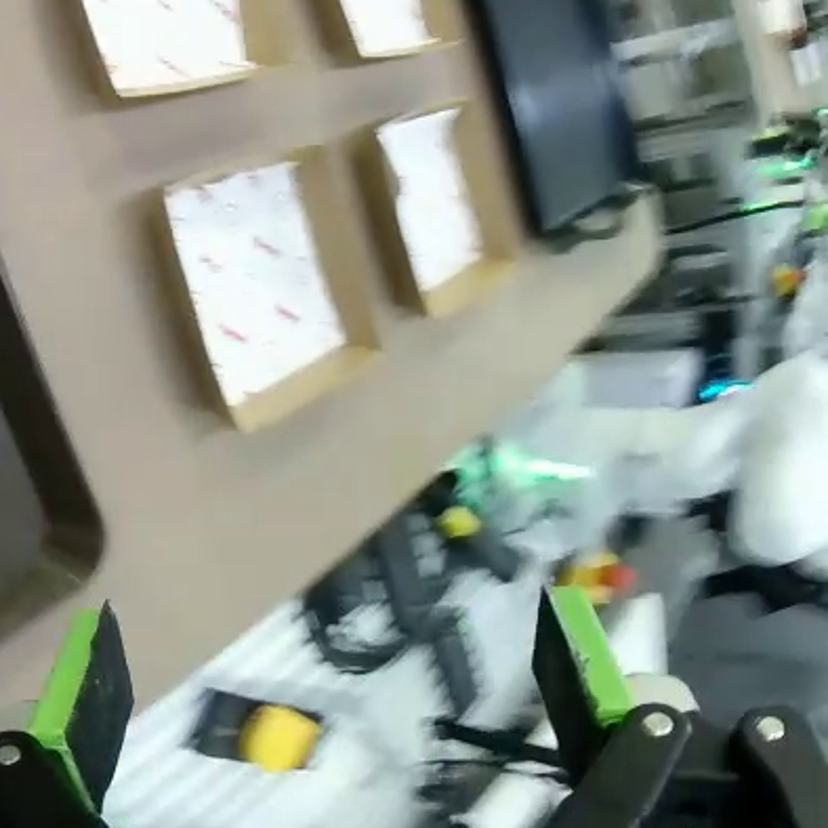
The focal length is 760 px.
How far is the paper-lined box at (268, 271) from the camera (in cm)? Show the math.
Real size ≈ 14.9 cm
Edges: (238, 169), (308, 402)
Size in the image = √((308 - 238)² + (402 - 169)²) = 243 px
Distance from the camera = focal length · real size / size in the image = 760 · 14.9 / 243 = 46.6 cm
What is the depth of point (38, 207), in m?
0.360
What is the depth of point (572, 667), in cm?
11.0
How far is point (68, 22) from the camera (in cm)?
36.6
